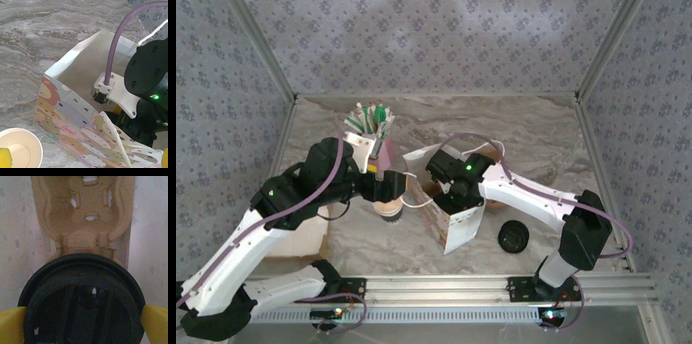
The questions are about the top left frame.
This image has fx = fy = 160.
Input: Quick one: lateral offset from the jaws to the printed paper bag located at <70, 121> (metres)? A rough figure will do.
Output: 0.02 metres left
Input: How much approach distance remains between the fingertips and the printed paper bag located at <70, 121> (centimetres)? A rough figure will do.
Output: 13 centimetres
